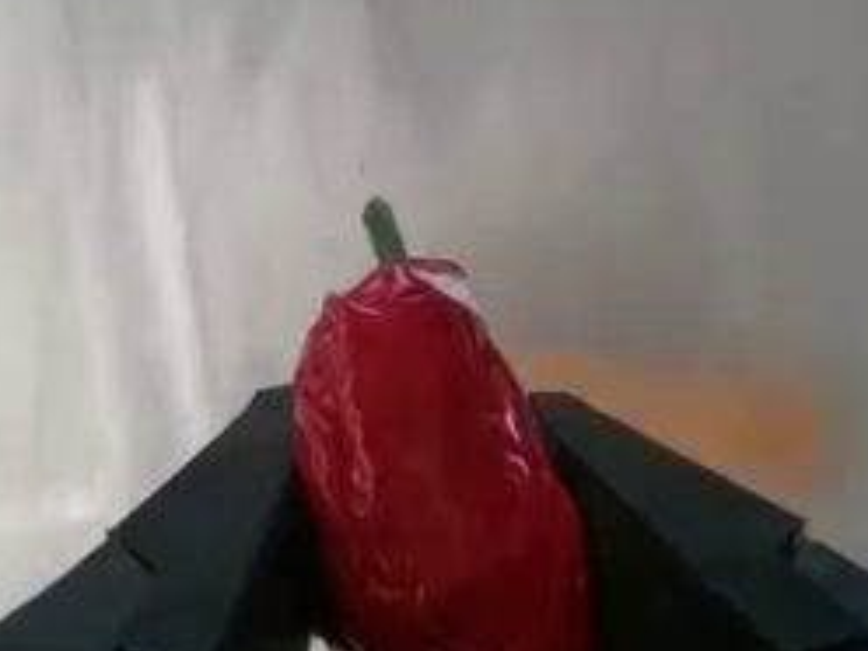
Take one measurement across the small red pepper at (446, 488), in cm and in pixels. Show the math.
Real span ~ 1.8 cm
Opposite edges: (314, 518), (550, 466)
Span in the image = sqrt((550 - 314)**2 + (518 - 466)**2) = 242 px
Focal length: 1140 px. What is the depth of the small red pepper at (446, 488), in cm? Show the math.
Depth = focal length * real span / span in the image = 1140 * 1.8 / 242 = 8.5 cm
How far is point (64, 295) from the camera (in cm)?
19.0
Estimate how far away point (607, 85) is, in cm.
17.6
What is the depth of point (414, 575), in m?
0.082
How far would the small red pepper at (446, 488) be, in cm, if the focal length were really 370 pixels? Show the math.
Depth = focal length * real span / span in the image = 370 * 1.8 / 242 = 2.8 cm
